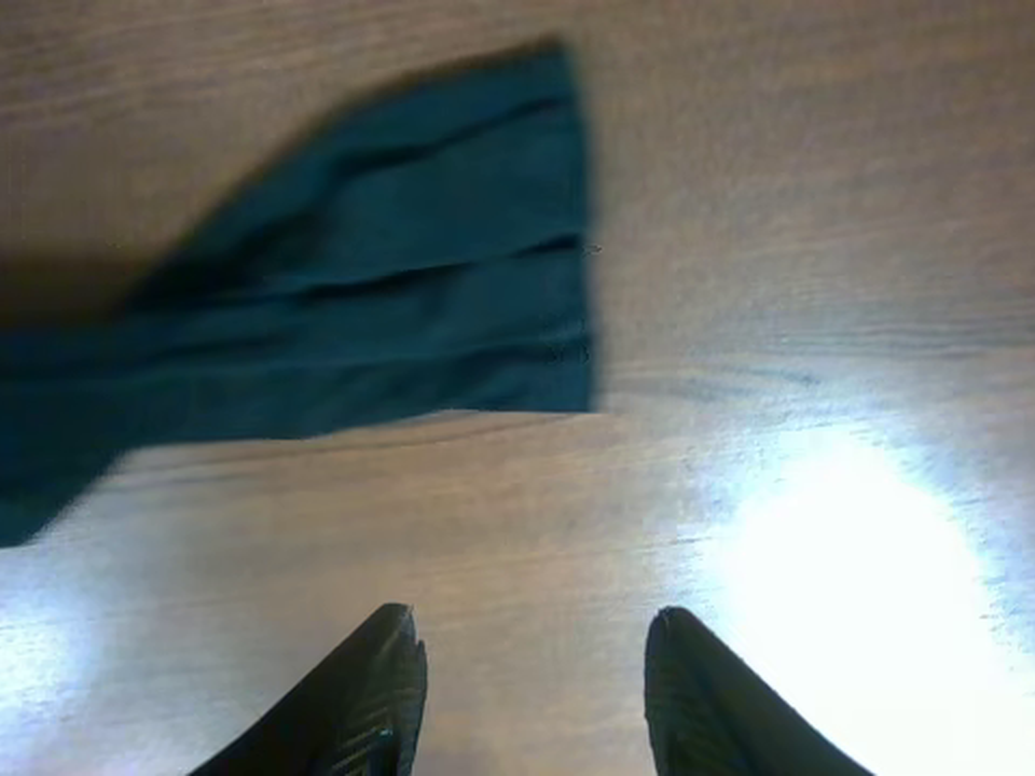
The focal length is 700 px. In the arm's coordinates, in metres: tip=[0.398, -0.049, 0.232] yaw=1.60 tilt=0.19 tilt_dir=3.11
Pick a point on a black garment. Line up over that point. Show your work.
Black garment: at (369, 300)
Spot straight below the gripper: (529, 339)
Gap right in the image ≈ -0.072 m
Gap up in the image ≈ 0.017 m
Image right, in the arm's axes = (cos(yaw), sin(yaw)) = (cos(1.60), sin(1.60)) = (-0.029, 1.000)
Image up, in the arm's axes = (-sin(yaw), cos(yaw)) = (-1.000, -0.029)
Move = gap right × image right + gap up × image up = -0.072 × (-0.029, 1.000) + 0.017 × (-1.000, -0.029) = (-0.015, -0.072) m
New position = tip + move = (0.398, -0.049) + (-0.015, -0.072) = (0.383, -0.121) m
Length of the move = √((-0.015)² + (-0.072)²) = 0.074 m
Lined up to begin with (within 0.02 m)? 0.074 ≥ 0.02, so no
